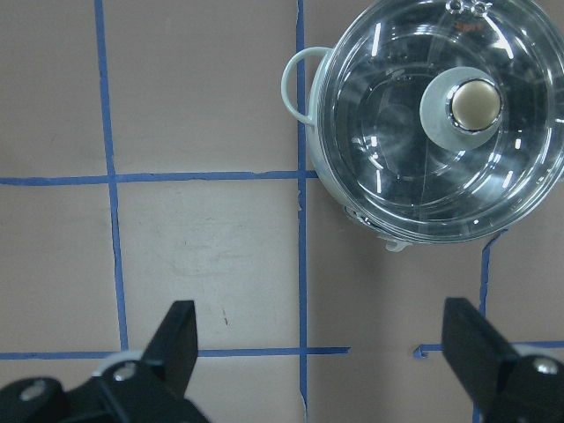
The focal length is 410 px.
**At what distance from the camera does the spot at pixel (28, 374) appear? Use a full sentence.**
Looking through the camera, the spot at pixel (28, 374) is about 54.8 cm away.

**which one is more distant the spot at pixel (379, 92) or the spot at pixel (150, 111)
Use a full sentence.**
Comparing the spot at pixel (379, 92) with the spot at pixel (150, 111), the object at greater depth is the spot at pixel (150, 111).

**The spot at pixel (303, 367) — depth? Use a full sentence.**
Looking through the camera, the spot at pixel (303, 367) is about 55.1 cm away.

